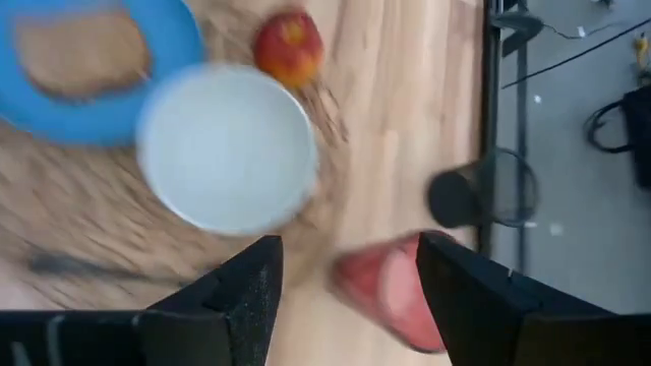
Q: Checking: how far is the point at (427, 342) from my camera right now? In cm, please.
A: 24.1 centimeters
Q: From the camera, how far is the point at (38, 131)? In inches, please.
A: 11.0 inches
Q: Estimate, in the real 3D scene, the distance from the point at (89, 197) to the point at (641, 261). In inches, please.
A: 105.5 inches
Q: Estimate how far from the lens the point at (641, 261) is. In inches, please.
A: 75.7 inches
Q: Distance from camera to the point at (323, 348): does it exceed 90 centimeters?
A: No
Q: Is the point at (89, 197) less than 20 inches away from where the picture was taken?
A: Yes
